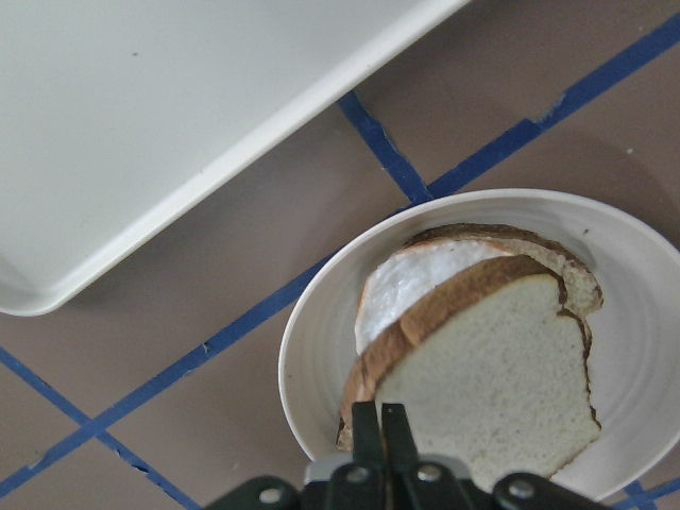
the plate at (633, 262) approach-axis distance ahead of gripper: 5.9 centimetres
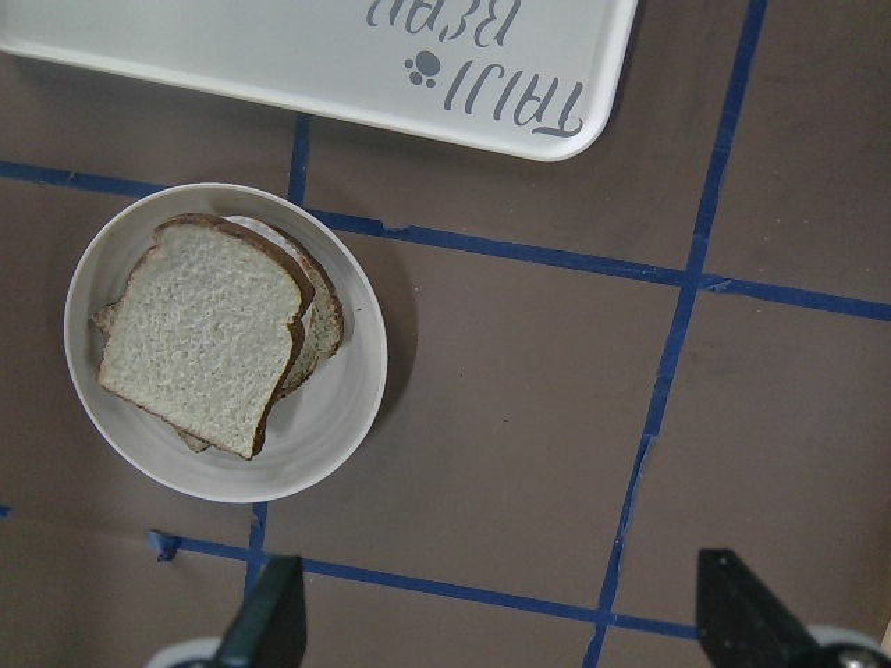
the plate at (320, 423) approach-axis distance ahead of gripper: 25.8 centimetres
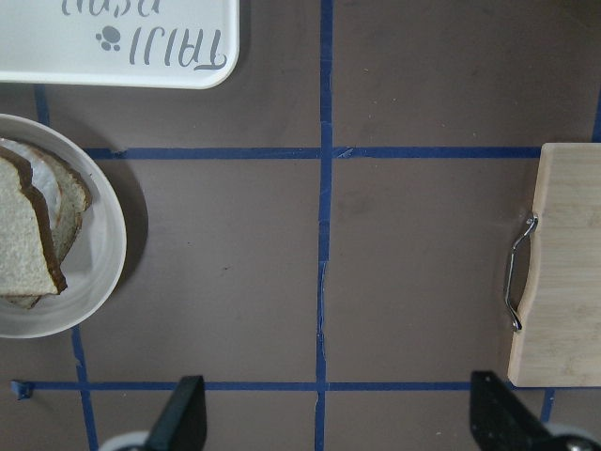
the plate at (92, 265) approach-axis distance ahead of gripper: 25.1 centimetres
